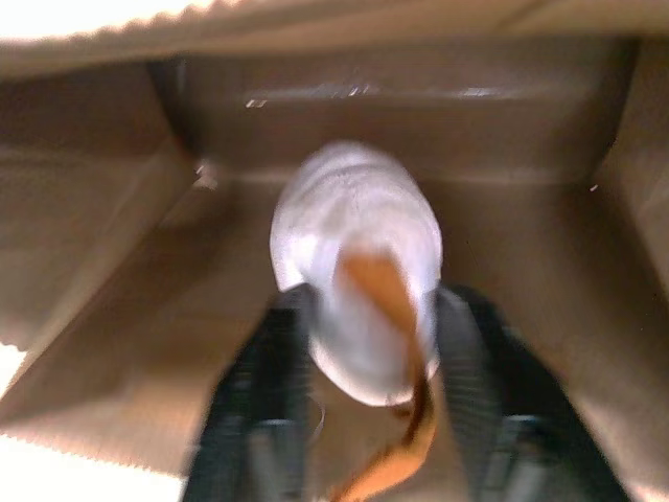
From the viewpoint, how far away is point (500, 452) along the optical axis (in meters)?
0.063

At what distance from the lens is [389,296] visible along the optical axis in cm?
9.0

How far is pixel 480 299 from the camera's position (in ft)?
0.276

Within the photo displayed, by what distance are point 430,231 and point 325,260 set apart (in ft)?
0.093

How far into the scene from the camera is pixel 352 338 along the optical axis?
0.093m

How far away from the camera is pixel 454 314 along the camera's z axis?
0.083 meters

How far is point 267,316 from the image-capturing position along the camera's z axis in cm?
8.4

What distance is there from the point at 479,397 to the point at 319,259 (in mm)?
45

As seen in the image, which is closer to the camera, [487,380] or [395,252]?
[487,380]

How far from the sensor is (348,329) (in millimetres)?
93

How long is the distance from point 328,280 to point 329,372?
0.080 ft

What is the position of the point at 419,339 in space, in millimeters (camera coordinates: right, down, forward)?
(20, 19, 90)

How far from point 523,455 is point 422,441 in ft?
0.094

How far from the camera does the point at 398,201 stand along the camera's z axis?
104mm

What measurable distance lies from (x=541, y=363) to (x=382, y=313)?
3.3 centimetres

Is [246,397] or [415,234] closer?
[246,397]

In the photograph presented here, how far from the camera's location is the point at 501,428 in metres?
0.061

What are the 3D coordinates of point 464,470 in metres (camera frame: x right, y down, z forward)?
(0.025, 0.039, 0.074)

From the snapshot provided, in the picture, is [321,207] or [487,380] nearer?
[487,380]

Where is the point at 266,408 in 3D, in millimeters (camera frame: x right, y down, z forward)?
(-9, 24, 64)

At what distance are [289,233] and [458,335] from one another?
0.047 m
